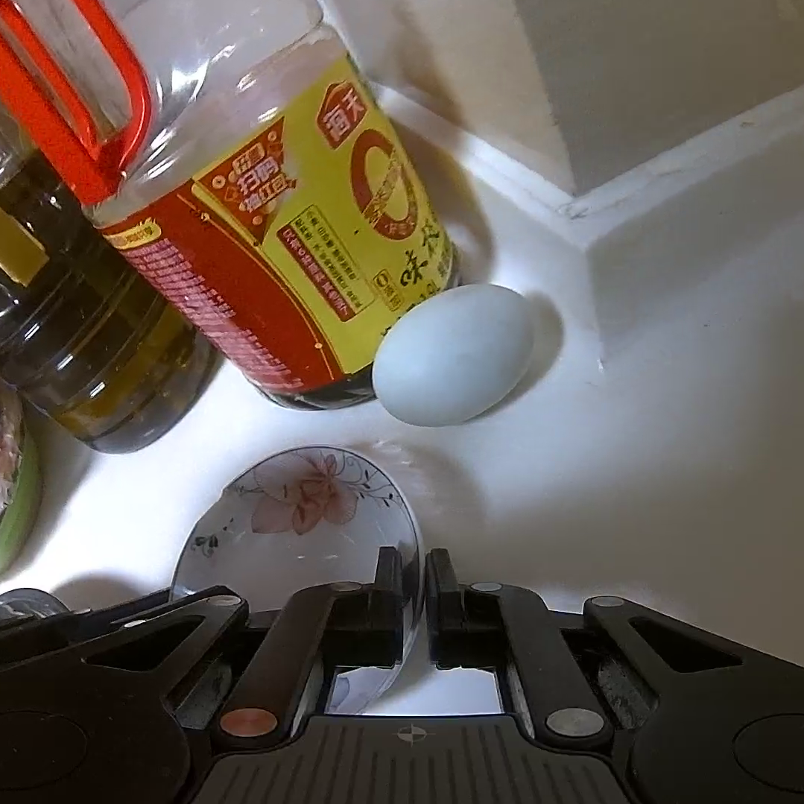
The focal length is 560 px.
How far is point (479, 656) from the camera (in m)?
0.094
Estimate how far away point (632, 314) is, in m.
0.183
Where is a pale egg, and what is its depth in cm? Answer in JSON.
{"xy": [459, 352], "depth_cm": 18.2}
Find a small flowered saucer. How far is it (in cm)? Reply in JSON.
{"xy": [310, 516], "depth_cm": 17.6}
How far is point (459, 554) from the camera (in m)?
0.180
